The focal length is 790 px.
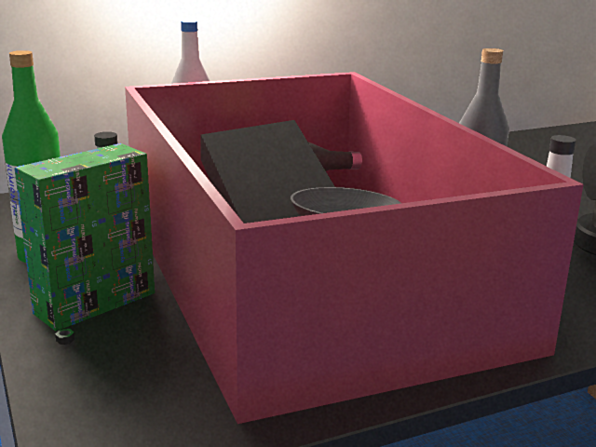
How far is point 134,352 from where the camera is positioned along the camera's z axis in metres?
0.942

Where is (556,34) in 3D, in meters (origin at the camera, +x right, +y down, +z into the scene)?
(0.628, -0.458, 1.915)

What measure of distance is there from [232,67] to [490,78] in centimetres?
61.4

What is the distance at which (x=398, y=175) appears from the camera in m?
1.252

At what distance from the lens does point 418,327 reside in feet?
2.823

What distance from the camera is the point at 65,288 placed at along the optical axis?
973 mm

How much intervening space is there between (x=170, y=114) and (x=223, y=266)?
21.55 inches

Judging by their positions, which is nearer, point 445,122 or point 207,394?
point 207,394

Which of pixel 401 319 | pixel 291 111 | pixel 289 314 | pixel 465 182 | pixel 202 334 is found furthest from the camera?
pixel 291 111

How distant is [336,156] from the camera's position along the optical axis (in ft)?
4.269

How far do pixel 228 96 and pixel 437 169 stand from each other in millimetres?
381

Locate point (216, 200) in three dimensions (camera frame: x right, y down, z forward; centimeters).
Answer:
(-8.3, -2.3, 80.2)

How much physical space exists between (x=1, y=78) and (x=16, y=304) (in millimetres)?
557

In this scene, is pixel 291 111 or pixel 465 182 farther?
pixel 291 111

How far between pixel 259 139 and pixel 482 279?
1.229 feet

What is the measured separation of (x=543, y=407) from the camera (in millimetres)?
1951

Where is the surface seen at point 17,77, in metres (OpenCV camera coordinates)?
(-0.381, -0.198, 1.071)

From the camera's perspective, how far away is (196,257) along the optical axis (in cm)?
91.0

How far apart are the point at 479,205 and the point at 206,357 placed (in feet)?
1.179

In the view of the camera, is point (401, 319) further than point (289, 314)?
Yes

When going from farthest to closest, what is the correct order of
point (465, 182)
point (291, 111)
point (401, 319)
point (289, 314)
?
point (291, 111)
point (465, 182)
point (401, 319)
point (289, 314)

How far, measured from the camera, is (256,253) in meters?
0.752

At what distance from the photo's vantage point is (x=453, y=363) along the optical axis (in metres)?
0.900
